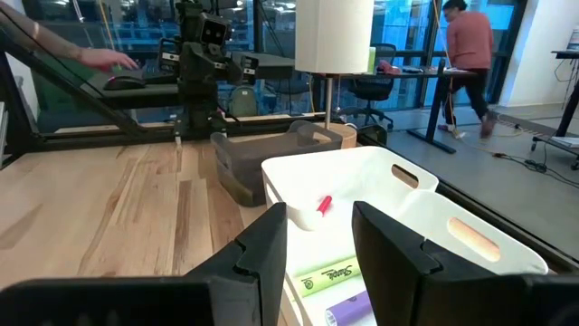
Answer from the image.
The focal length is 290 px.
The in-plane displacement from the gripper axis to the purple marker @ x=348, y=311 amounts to 31 mm right and 133 mm down.
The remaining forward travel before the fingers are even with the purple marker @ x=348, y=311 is 78 mm.
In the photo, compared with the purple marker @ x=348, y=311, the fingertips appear higher.
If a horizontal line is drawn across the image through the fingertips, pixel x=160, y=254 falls below it.
